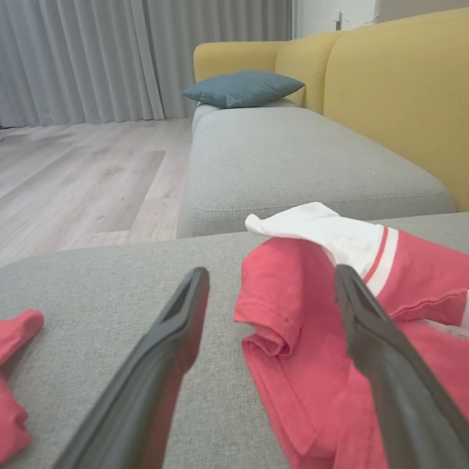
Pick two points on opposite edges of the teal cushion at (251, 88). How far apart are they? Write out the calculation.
Actual size ≈ 66.5 cm
Endpoints: (182, 92), (304, 86)
Size in the image = √((304 − 182)² + (92 − 86)²) = 122 px
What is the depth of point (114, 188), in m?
1.61
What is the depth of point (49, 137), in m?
2.72
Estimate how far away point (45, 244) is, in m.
1.14
